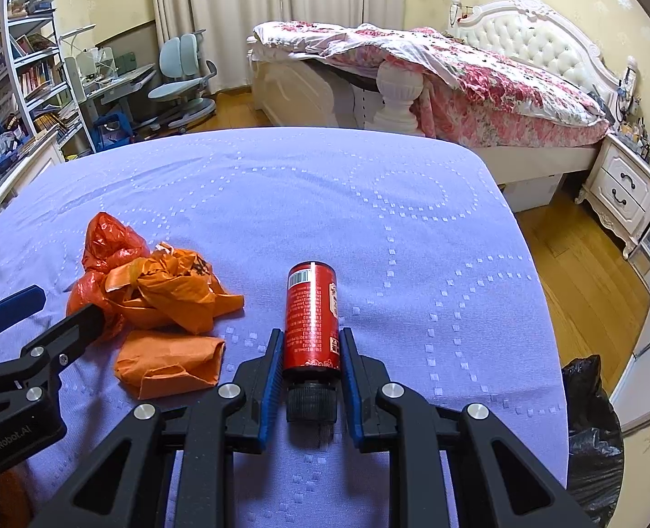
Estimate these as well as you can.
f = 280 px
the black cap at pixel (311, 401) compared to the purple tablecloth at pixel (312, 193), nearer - the black cap
